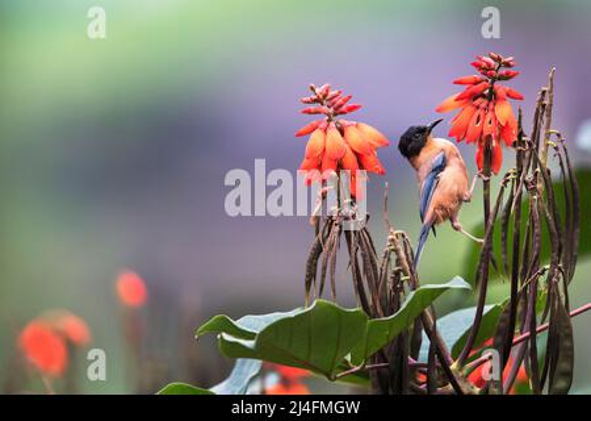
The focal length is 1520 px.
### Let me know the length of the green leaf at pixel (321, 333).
0.28 m.

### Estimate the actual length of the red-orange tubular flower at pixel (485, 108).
0.13 m.

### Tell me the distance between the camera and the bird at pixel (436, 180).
1.76 m.

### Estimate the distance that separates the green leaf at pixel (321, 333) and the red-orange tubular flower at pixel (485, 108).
0.32 m.

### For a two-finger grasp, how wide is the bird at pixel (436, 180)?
0.07 m.

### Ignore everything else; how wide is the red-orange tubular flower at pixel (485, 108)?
0.08 m.

